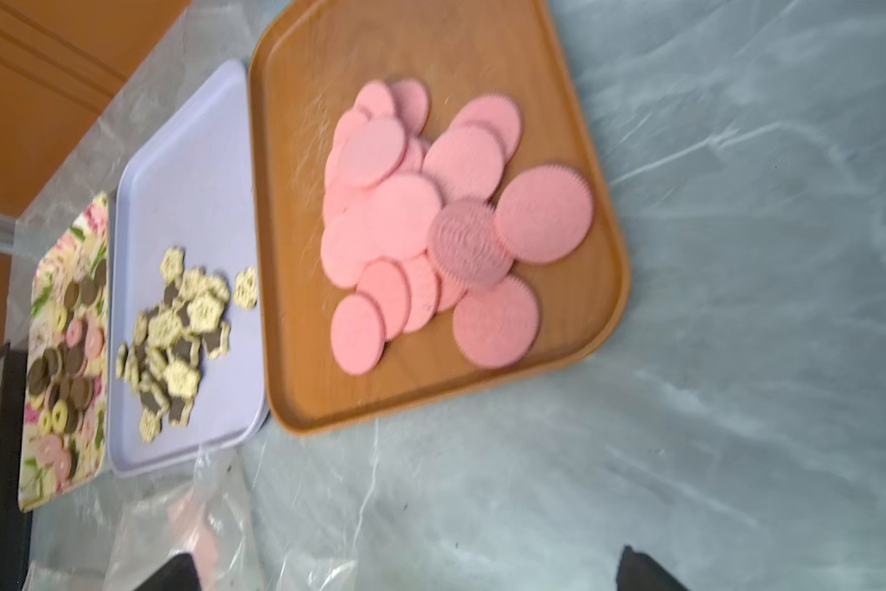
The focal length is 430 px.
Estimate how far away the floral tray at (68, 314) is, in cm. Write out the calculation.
Actual size ~ 30.0 cm
Opposite edges: (60, 494), (77, 217)
Size in the image = sqrt((77 - 60)**2 + (494 - 217)**2) = 278 px
Distance from the camera = focal length * actual size / size in the image = 430 * 30.0 / 278 = 46.4 cm
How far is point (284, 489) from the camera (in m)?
0.28
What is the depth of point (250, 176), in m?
0.35
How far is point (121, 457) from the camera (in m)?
0.39
